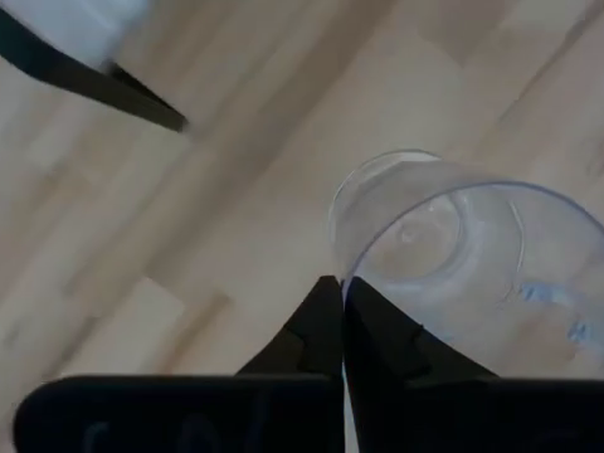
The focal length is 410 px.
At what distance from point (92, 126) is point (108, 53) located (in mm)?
52

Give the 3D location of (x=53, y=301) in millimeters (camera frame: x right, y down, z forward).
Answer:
(-187, 56, 305)

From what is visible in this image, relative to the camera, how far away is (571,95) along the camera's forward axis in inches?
11.95

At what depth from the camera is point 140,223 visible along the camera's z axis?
301mm

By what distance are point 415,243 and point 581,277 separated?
14.4cm

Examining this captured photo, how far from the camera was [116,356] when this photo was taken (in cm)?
31.3

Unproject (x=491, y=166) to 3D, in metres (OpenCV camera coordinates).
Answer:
(0.144, -0.045, 0.308)

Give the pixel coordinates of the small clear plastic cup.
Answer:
(478, 271)

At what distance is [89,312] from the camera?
307 mm

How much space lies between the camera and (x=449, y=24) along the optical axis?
0.293m

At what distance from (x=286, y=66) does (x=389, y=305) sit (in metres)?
0.246

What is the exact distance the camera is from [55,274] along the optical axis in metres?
0.303

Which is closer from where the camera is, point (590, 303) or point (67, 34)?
point (67, 34)

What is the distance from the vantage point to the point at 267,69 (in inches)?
11.47

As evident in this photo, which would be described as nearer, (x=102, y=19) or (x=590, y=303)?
(x=102, y=19)

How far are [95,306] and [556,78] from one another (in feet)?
1.269

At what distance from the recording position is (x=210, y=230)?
0.997ft
